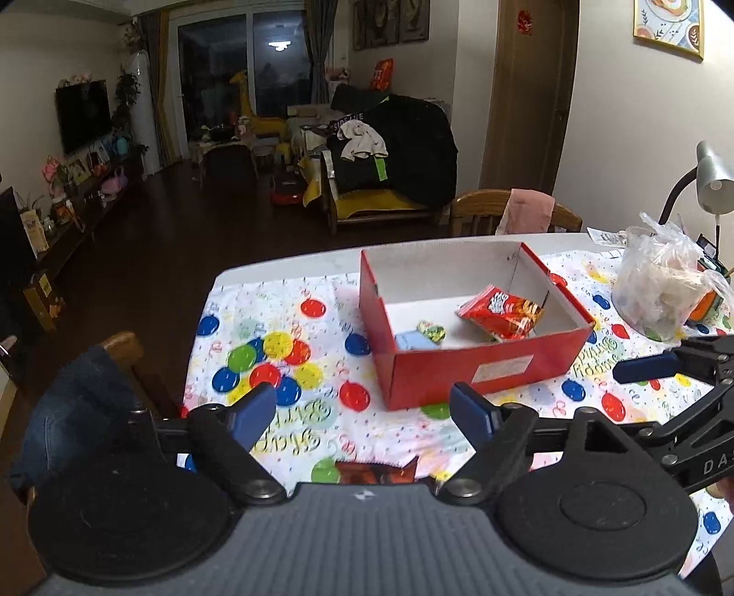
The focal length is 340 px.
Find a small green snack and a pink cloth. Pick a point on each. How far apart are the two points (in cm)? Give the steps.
Small green snack: pixel (434, 332), depth: about 49.0 cm
Pink cloth: pixel (528, 212), depth: about 94.4 cm
Difference in the image plane: about 52.2 cm
Depth difference = 94.4 - 49.0 = 45.4 cm
Distance = sqrt(difference in the image plane^2 + depth difference^2) = sqrt(52.2^2 + 45.4^2) = 69.2 cm
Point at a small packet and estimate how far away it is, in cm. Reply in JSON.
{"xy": [505, 315], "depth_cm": 44.8}
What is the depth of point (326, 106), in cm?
402.7
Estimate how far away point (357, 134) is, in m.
1.86
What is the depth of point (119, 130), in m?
2.97
